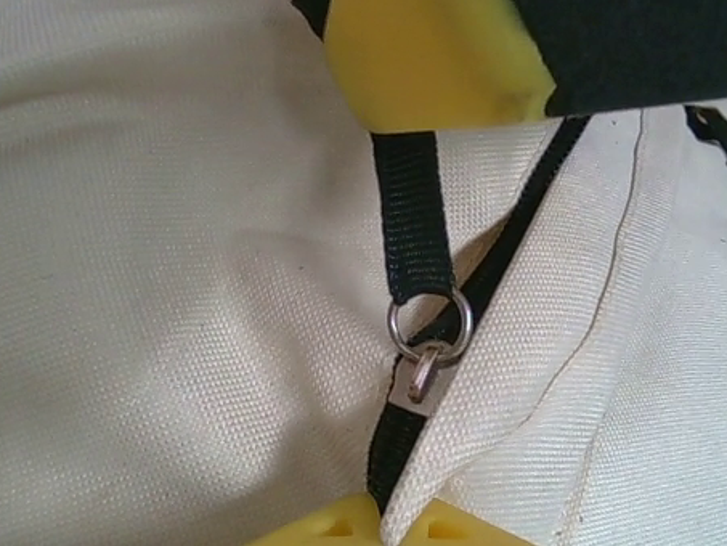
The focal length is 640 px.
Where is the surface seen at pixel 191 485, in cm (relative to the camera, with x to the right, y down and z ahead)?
(-3.7, 4.6, 13.6)

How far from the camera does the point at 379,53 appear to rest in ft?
0.263

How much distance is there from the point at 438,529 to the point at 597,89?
56mm

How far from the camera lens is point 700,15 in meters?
0.052

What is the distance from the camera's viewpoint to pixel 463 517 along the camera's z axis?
0.082m

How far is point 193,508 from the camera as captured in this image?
0.447 feet

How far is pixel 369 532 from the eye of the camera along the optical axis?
3.10 inches

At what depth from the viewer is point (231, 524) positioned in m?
0.136

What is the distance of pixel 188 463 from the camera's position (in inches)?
5.38

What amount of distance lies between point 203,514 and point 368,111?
0.095 m

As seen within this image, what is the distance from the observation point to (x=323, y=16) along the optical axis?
9.2 centimetres

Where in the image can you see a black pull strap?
[411,214]

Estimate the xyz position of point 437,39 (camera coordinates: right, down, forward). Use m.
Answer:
(0.008, -0.025, 0.069)

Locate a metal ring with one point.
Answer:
(432, 325)
